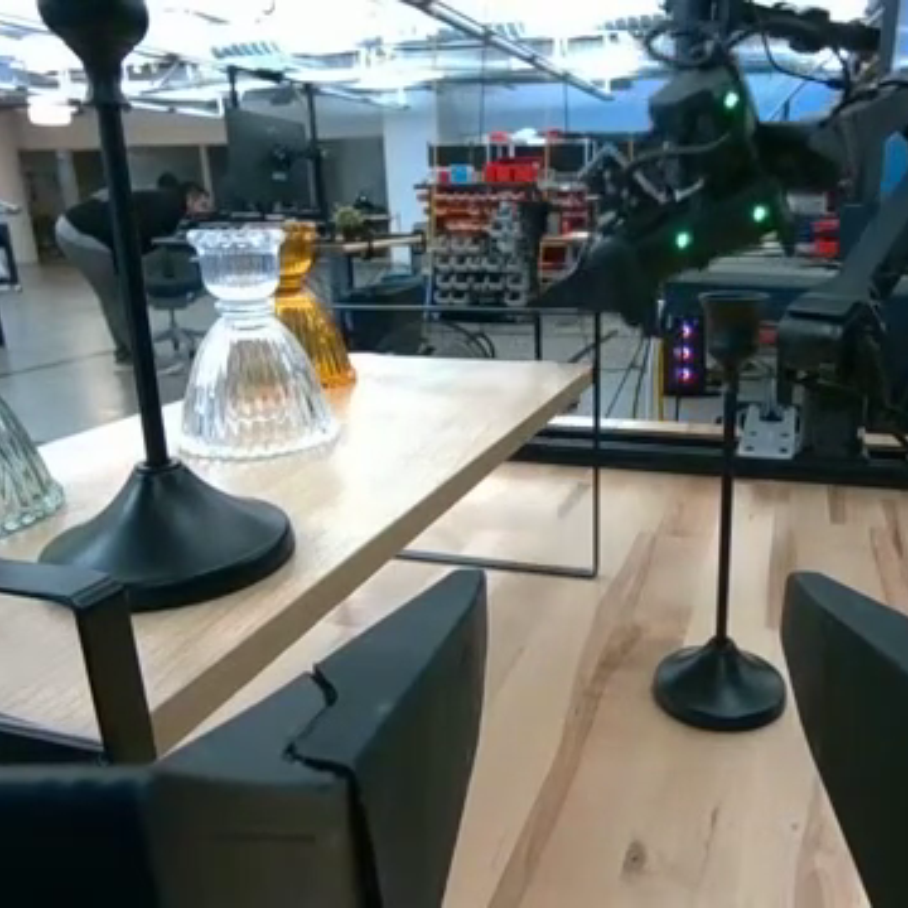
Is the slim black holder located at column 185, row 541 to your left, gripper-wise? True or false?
true
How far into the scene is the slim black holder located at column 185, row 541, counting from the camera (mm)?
243
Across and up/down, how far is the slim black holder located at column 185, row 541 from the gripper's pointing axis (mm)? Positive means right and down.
[-124, 50]
